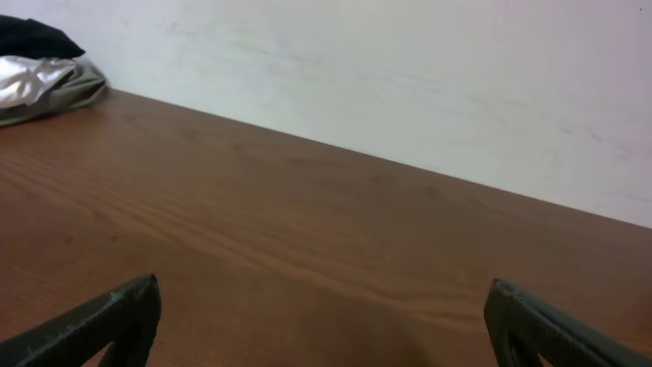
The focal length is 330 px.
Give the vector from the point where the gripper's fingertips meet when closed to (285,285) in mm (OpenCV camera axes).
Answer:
(-35, 64, 220)

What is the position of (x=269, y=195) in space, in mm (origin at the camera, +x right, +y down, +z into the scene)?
(-71, 17, 440)

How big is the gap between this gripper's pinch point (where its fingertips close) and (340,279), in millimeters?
248

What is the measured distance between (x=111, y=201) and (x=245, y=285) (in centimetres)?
19.6

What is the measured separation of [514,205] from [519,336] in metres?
0.53

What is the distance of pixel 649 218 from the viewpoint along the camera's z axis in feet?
1.79

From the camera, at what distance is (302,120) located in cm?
60.7

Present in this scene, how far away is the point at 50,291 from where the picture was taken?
0.27 meters

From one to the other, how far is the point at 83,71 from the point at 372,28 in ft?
1.62

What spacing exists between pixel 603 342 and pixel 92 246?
37.3 cm

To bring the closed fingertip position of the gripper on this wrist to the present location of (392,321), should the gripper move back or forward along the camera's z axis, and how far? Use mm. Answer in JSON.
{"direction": "forward", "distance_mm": 205}

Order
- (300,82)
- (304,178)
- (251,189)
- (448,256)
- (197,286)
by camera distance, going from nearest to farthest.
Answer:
(197,286) → (448,256) → (251,189) → (304,178) → (300,82)

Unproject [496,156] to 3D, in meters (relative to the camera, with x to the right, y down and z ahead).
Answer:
(0.293, -0.043, 0.555)

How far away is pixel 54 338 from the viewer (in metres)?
0.06

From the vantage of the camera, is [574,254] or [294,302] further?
[574,254]

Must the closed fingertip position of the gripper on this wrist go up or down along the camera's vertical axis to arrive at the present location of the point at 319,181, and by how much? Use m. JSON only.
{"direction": "up", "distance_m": 0.035}

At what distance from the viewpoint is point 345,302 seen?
1.018 ft

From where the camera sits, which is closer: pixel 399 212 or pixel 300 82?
pixel 399 212

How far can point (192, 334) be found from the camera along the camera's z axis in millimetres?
255

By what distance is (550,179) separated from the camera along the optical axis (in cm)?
55.2

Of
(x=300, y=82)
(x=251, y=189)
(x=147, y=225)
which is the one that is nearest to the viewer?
(x=147, y=225)

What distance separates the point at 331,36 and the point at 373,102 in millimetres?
127

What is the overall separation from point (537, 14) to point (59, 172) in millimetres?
663

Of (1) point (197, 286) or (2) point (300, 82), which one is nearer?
(1) point (197, 286)

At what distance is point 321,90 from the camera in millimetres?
574

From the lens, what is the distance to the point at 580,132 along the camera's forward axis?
51.0 centimetres

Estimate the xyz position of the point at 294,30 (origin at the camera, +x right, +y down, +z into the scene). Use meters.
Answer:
(-0.046, -0.249, 0.541)
